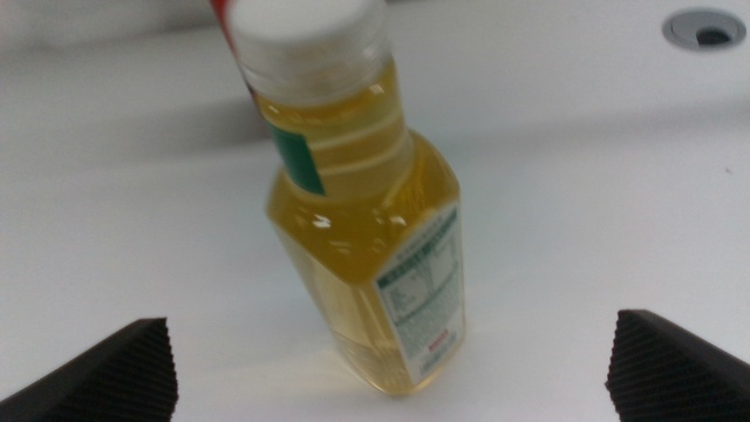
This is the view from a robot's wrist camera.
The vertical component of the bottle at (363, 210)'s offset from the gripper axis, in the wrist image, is 2 centimetres up.
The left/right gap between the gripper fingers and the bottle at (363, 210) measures 1 centimetre left.
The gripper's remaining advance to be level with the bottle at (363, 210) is 5 centimetres.
